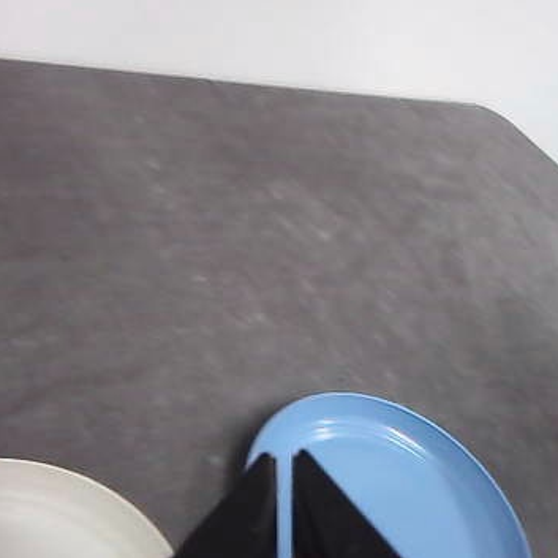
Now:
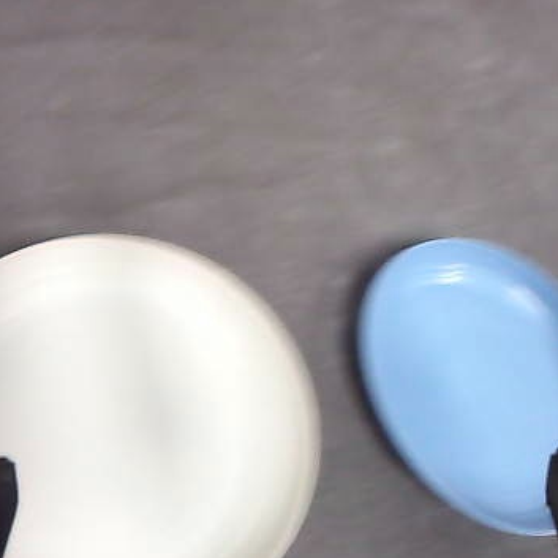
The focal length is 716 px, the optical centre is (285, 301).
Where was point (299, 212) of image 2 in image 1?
[167, 397]
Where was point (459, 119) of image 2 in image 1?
[313, 284]
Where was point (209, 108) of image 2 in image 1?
[64, 313]
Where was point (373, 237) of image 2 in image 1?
[247, 408]
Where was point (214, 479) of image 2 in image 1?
out of view
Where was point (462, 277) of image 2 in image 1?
[338, 431]
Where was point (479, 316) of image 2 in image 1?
[365, 466]
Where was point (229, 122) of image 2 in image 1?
[87, 323]
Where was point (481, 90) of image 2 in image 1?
[330, 256]
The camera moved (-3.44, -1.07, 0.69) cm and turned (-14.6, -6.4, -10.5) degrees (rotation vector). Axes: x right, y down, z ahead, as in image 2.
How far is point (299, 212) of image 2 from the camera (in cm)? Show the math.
Same point in image 1: (167, 397)
Lens distortion: small
With the camera's turn undone = (167, 397) rotated by (14.6, 6.4, 10.5) degrees = (249, 199)
Shift in x = 249 - 299 = -50 px
Pixels from centre = 249 - 285 = -36 px
Depth = (focal length × move right - pixels from centre × move ahead) / shift = (716 × (-3.44) - (-36) × 0.69) / (-50) = (-2463.04 - (-24.84)) / (-50) = -2438.2 / (-50) = 48.8 cm
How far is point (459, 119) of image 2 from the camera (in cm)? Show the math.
Same point in image 1: (313, 284)
Lens distortion: small
With the camera's turn undone = (313, 284) rotated by (14.6, 6.4, 10.5) degrees = (417, 109)
Shift in x = 417 - 459 = -42 px
Pixels from centre = 417 - 285 = 132 px
Depth = (focal length × move right - pixels from centre × move ahead) / shift = (716 × (-3.44) - 132 × 0.69) / (-42) = (-2463.04 - 91.08) / (-42) = -2554.12 / (-42) = 60.8 cm
